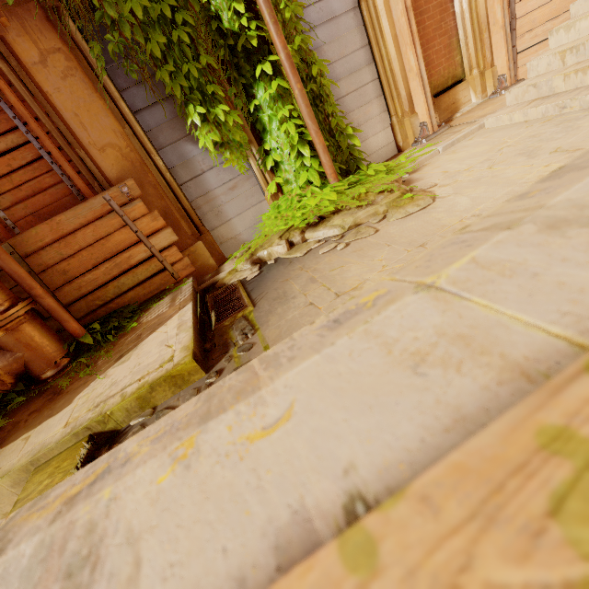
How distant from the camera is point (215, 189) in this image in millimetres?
4898

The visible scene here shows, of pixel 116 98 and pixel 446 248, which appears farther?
pixel 116 98

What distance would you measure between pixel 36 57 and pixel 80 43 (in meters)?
0.55

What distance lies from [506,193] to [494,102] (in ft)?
15.0

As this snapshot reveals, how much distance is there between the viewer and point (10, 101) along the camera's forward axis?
3.52 meters

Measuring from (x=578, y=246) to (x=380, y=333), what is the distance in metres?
0.18

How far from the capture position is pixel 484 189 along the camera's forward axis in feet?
9.97

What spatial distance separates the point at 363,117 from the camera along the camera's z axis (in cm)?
554

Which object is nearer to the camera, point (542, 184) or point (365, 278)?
point (542, 184)

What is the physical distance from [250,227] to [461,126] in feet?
14.1

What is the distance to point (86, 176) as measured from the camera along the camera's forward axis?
4.11m

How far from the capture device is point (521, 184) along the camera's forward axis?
2.77 metres

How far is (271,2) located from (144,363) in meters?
4.99

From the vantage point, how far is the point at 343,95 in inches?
208

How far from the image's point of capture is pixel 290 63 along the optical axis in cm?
394

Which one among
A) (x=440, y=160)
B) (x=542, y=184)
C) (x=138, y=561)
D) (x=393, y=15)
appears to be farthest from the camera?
(x=393, y=15)

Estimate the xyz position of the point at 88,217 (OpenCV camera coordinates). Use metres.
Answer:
(-2.85, -1.07, 4.08)

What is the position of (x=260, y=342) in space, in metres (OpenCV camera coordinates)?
(-0.29, 0.42, 2.56)

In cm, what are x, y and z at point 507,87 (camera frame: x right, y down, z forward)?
(434, -421, 600)

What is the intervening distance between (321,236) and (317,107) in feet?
7.93

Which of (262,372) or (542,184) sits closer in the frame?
(262,372)

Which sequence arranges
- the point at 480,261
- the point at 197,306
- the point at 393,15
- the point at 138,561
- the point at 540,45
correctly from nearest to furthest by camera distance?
the point at 138,561 < the point at 480,261 < the point at 197,306 < the point at 393,15 < the point at 540,45

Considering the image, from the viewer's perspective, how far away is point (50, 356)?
365 centimetres
